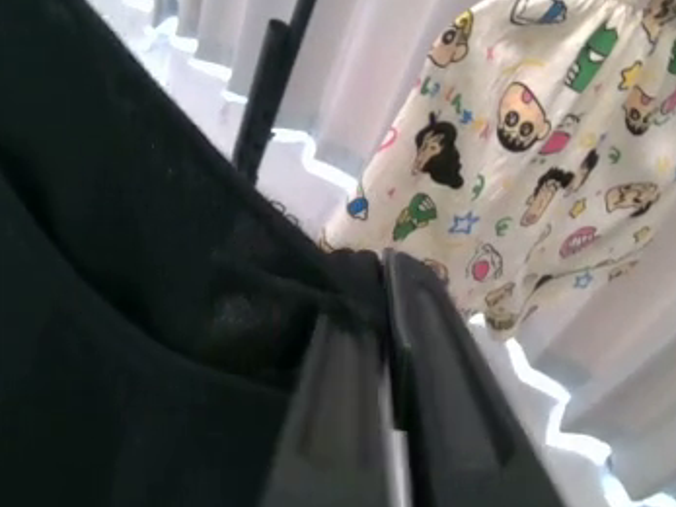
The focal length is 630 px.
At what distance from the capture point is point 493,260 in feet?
2.085

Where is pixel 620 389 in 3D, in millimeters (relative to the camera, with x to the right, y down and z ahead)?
(524, 251, 1158)

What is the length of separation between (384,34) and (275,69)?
1.786 feet

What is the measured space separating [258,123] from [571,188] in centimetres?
42.8

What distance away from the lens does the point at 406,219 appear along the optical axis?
586mm

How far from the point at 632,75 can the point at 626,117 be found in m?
0.043

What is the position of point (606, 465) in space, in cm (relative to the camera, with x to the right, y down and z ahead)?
(54.5, 42.8, 125.7)

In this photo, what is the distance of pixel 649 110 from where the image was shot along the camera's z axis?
0.546 m

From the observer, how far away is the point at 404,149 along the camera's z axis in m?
0.545

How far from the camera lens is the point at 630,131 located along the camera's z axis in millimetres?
560

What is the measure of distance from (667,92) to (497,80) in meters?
0.152

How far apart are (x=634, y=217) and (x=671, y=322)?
0.519 meters

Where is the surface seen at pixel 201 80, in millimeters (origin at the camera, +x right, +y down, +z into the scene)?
(-367, -463, 1712)

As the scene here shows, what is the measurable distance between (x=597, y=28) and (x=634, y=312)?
74.2 centimetres

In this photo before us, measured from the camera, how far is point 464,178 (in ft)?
1.841

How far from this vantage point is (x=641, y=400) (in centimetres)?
113.4

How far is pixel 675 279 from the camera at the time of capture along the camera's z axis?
3.358ft

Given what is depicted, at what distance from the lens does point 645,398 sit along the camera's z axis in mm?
1127
